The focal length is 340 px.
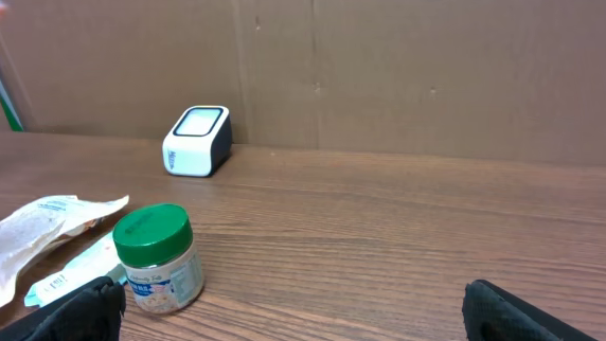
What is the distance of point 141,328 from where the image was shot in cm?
30.6

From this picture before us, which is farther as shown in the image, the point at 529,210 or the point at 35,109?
the point at 35,109

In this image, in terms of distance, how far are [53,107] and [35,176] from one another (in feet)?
1.01

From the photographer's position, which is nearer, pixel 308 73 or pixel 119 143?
pixel 308 73

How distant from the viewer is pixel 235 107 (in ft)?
2.21

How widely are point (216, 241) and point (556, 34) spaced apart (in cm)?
53.6

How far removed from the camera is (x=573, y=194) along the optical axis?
0.47 metres

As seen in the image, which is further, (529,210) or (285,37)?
(285,37)

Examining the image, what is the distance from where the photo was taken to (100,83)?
0.76m

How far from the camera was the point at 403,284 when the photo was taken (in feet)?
1.11

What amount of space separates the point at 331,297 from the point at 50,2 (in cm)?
81.9

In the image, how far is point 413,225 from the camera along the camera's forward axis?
424 millimetres

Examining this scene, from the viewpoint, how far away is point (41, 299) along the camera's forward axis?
0.32m

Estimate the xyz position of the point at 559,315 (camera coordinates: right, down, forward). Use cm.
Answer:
(22.2, 12.5, 29.7)

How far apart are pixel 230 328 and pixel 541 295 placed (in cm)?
28.6

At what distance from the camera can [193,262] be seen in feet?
1.05

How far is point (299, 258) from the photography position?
1.244 ft

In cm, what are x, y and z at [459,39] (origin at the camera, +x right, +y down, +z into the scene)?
(23.3, -19.5, 51.1)

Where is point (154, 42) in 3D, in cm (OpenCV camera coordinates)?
(-29.2, -25.1, 66.8)

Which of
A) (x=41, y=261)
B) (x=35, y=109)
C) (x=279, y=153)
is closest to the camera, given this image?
(x=41, y=261)

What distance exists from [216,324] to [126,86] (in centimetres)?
61.6

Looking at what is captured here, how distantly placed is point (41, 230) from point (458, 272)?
467mm

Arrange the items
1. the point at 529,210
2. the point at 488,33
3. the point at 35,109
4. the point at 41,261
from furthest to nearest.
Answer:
the point at 35,109 > the point at 488,33 > the point at 529,210 > the point at 41,261
